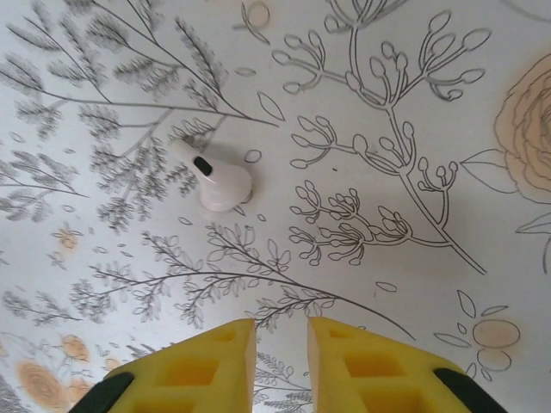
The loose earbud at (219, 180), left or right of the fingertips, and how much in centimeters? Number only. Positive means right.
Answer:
-2.1
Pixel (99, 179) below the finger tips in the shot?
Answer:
no
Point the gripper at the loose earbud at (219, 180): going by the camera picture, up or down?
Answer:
up
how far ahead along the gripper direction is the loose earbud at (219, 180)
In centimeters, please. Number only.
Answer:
3.9
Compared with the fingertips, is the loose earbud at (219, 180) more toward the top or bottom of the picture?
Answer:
top
